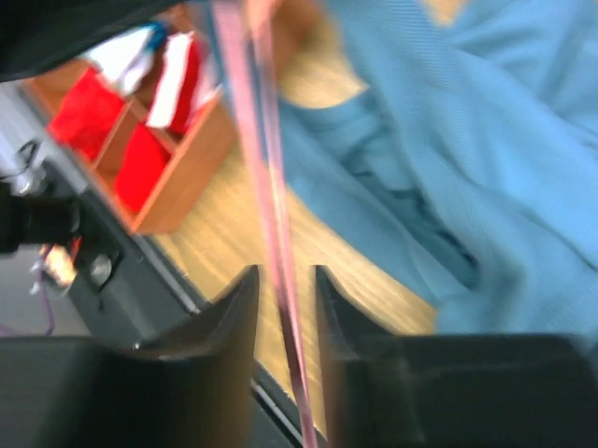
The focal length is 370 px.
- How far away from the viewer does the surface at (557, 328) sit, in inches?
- About 6.7in
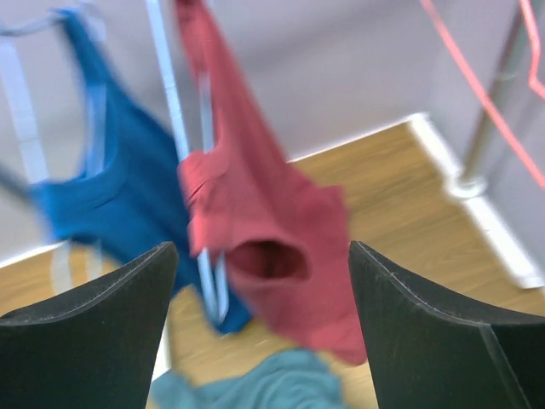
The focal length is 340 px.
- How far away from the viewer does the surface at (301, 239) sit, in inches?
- About 22.6in
